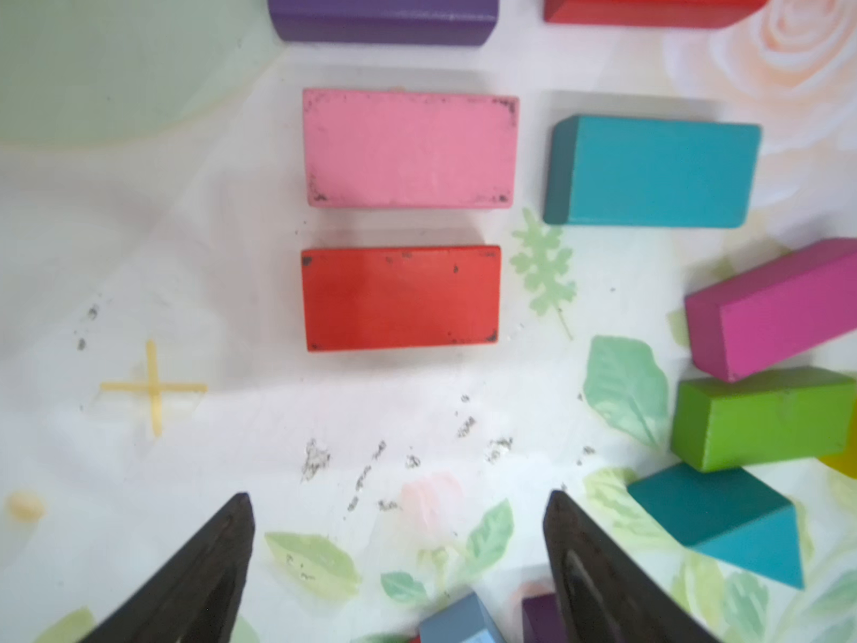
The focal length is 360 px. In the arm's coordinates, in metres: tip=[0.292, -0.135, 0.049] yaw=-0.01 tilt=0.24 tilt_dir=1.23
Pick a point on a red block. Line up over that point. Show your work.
Red block: pixel (384, 298)
Where the gripper would land: (395, 427)
Error right in the picture: about -0.003 m
Error up in the picture: about 0.049 m
Picture right, in the arm's axes = (cos(yaw), sin(yaw)) = (cos(-0.01), sin(-0.01)) = (1.000, -0.010)
Picture up, in the arm's axes = (-sin(yaw), cos(yaw)) = (0.010, 1.000)
Move = error right * picture right + error up * picture up = -0.003 * (1.000, -0.010) + 0.049 * (0.010, 1.000) = (-0.003, 0.049) m
Target = tip + move = (0.292, -0.135) + (-0.003, 0.049) = (0.289, -0.086) m
Distance to move = sqrt((-0.003)^2 + 0.049^2) = 0.049 m
Lined up already (within 0.02 m)? 0.049 >= 0.02, so no
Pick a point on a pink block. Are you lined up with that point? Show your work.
Pink block: pixel (395, 148)
Where the gripper would land: (395, 427)
Error right in the picture: about 0.000 m
Error up in the picture: about 0.089 m
Picture right, in the arm's axes = (cos(yaw), sin(yaw)) = (cos(-0.01), sin(-0.01)) = (1.000, -0.010)
Picture up, in the arm's axes = (-sin(yaw), cos(yaw)) = (0.010, 1.000)
Move = error right * picture right + error up * picture up = 0.000 * (1.000, -0.010) + 0.089 * (0.010, 1.000) = (0.001, 0.089) m
Target = tip + move = (0.292, -0.135) + (0.001, 0.089) = (0.293, -0.046) m
Distance to move = sqrt(0.001^2 + 0.089^2) = 0.089 m
Lined up (within 0.02 m)? 0.089 >= 0.02, so no
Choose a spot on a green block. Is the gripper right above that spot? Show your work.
Green block: pixel (776, 416)
Where the gripper would land: (395, 427)
Error right in the picture: about 0.143 m
Error up in the picture: about 0.001 m
Picture right, in the arm's axes = (cos(yaw), sin(yaw)) = (cos(-0.01), sin(-0.01)) = (1.000, -0.010)
Picture up, in the arm's axes = (-sin(yaw), cos(yaw)) = (0.010, 1.000)
Move = error right * picture right + error up * picture up = 0.143 * (1.000, -0.010) + 0.001 * (0.010, 1.000) = (0.143, 0.000) m
Target = tip + move = (0.292, -0.135) + (0.143, 0.000) = (0.435, -0.135) m
Distance to move = sqrt(0.143^2 + 0.000^2) = 0.143 m
Lined up (within 0.02 m)? 0.143 >= 0.02, so no
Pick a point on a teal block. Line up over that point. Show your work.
Teal block: pixel (652, 172)
Where the gripper would land: (395, 427)
Error right in the picture: about 0.077 m
Error up in the picture: about 0.083 m
Picture right, in the arm's axes = (cos(yaw), sin(yaw)) = (cos(-0.01), sin(-0.01)) = (1.000, -0.010)
Picture up, in the arm's axes = (-sin(yaw), cos(yaw)) = (0.010, 1.000)
Move = error right * picture right + error up * picture up = 0.077 * (1.000, -0.010) + 0.083 * (0.010, 1.000) = (0.078, 0.082) m
Target = tip + move = (0.292, -0.135) + (0.078, 0.082) = (0.370, -0.053) m
Distance to move = sqrt(0.078^2 + 0.082^2) = 0.113 m
Lined up already (within 0.02 m)? 0.113 >= 0.02, so no
